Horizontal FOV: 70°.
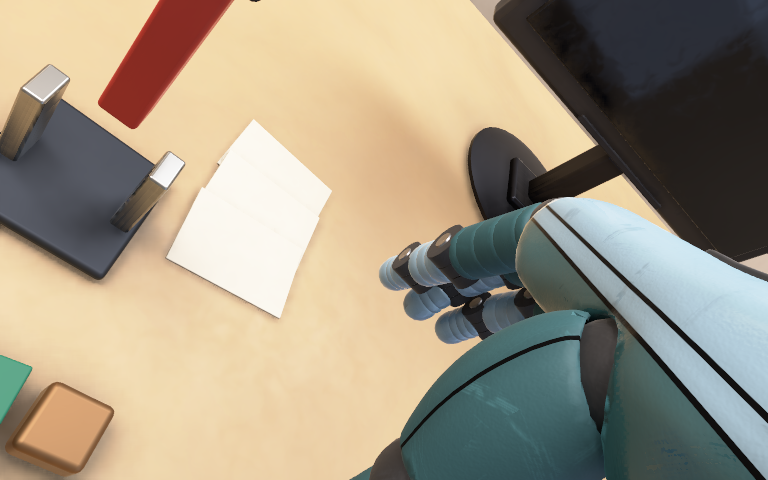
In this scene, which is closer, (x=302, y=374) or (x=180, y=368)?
(x=180, y=368)

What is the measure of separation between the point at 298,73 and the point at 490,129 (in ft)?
1.446

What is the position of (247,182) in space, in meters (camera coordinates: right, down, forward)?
(-0.151, -0.064, 0.606)

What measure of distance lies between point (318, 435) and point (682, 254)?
51.9cm

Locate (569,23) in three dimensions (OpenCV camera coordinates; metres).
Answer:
(0.253, -0.296, 0.747)

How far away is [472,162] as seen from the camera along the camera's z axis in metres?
0.953

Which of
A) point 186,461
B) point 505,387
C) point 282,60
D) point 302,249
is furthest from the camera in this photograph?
point 282,60

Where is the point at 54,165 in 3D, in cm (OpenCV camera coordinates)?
(-27.9, -6.3, 46.2)

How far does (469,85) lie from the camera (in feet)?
3.579

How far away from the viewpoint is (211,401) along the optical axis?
0.490m

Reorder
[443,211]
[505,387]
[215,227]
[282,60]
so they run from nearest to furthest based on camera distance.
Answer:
1. [505,387]
2. [215,227]
3. [282,60]
4. [443,211]

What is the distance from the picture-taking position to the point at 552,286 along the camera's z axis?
0.096m

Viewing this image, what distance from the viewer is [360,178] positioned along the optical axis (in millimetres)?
750

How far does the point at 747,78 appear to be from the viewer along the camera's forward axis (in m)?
0.749

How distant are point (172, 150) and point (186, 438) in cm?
28.3

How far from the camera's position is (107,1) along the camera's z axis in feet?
1.899

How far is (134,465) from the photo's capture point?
42.9 cm

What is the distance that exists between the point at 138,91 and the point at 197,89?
0.269 m

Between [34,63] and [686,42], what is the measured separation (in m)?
0.767

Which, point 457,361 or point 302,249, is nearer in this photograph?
point 457,361

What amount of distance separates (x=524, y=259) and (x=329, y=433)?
501mm

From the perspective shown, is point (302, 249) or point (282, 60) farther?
point (282, 60)

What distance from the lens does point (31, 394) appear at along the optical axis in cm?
40.1
